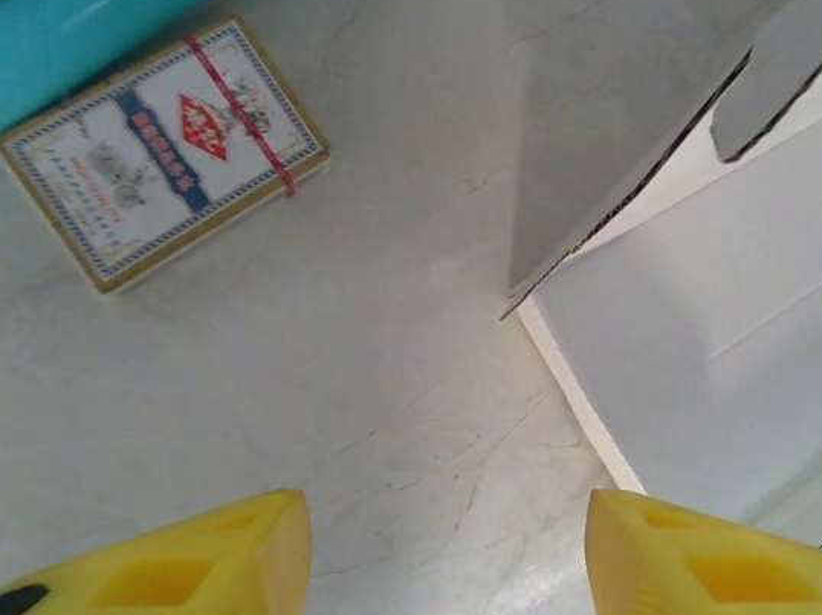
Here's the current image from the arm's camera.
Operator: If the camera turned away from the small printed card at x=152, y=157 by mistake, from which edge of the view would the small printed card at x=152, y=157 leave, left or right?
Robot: Left
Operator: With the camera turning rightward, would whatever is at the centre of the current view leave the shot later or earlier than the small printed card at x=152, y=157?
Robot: Later
